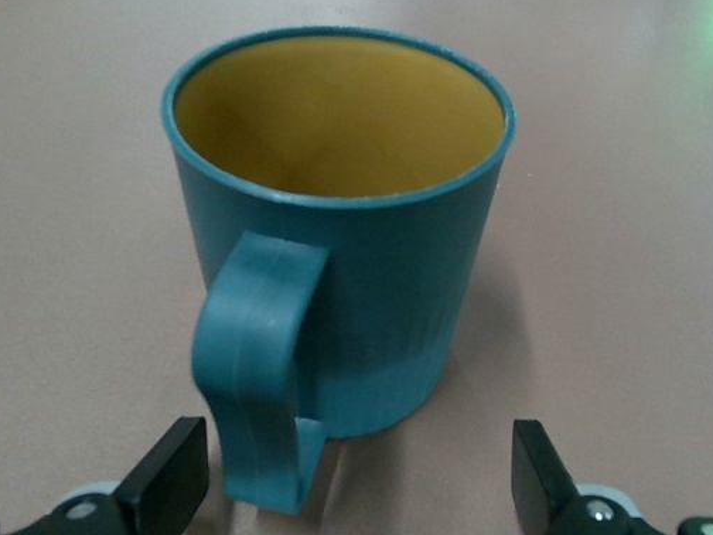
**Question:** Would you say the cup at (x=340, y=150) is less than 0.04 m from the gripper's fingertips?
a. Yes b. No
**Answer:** b.

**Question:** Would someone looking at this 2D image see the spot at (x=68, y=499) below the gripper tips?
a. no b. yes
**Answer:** b.

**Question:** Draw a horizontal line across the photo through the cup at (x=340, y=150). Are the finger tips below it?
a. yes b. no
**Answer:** a.

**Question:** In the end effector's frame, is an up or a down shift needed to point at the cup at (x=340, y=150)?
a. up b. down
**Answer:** a.

